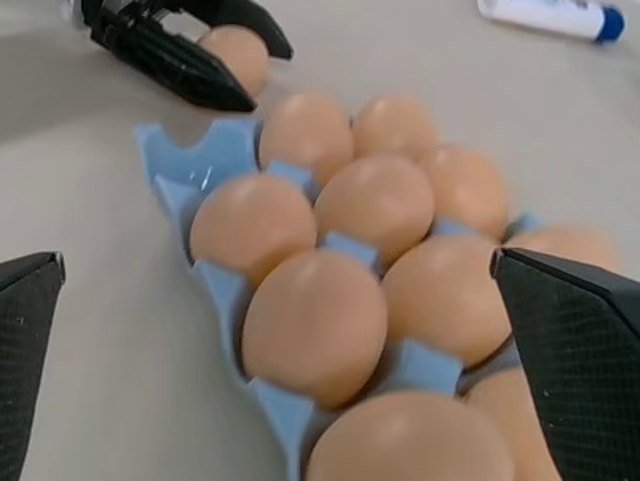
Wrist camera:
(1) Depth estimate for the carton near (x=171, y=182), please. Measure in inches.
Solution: roughly 9.9 inches
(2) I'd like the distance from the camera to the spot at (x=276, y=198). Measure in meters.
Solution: roughly 0.214 meters
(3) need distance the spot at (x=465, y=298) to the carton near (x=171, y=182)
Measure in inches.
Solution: roughly 4.8 inches
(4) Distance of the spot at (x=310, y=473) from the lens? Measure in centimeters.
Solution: roughly 16.1 centimeters
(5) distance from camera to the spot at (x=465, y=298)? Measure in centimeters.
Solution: roughly 21.5 centimeters
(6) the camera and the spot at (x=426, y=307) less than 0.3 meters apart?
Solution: yes
